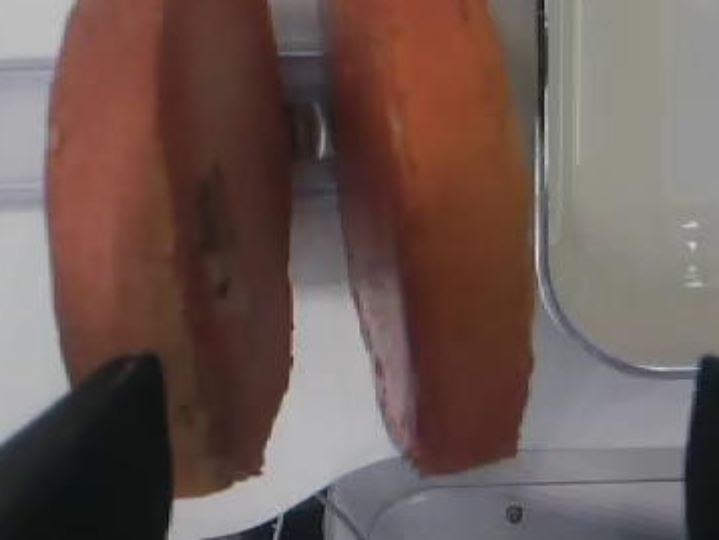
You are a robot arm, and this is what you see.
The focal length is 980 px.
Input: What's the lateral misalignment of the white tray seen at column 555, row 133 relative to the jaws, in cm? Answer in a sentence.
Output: The left-right offset of the white tray seen at column 555, row 133 with respect to the end effector is 3.0 cm right.
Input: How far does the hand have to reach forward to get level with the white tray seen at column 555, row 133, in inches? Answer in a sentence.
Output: Depth-wise, along the approach, the white tray seen at column 555, row 133 lies in front of the fingers by 4.1 in.
